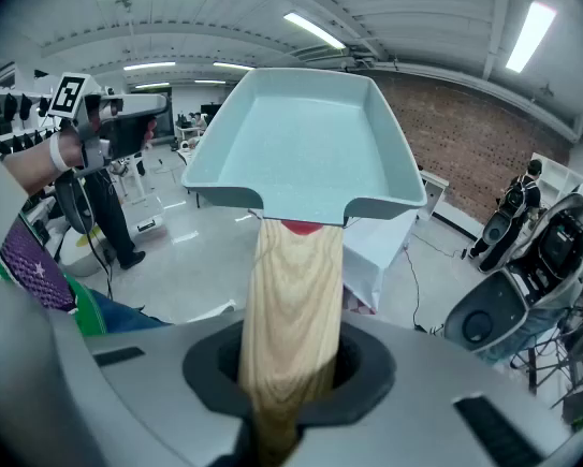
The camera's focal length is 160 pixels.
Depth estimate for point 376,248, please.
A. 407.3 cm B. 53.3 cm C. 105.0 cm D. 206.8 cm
B
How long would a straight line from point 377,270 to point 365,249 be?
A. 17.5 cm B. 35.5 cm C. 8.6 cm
C
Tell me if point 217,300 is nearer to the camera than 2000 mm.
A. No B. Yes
B
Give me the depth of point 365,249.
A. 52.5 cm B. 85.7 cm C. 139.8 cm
A
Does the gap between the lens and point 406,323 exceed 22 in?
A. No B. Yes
B
